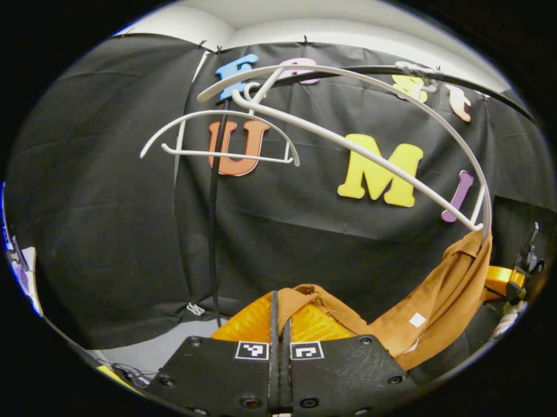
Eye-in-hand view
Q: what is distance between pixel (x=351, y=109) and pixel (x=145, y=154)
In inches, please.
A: 34.7
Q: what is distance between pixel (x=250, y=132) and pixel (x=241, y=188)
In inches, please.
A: 10.6
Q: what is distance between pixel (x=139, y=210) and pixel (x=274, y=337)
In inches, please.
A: 33.0
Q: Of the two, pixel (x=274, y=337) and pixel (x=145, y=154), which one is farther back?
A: pixel (x=145, y=154)
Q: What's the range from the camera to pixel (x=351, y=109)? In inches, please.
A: 24.0
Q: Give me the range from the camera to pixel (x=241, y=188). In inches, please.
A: 29.4
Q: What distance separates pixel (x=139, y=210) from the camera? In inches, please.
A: 25.4
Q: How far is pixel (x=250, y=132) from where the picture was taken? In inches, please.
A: 27.8
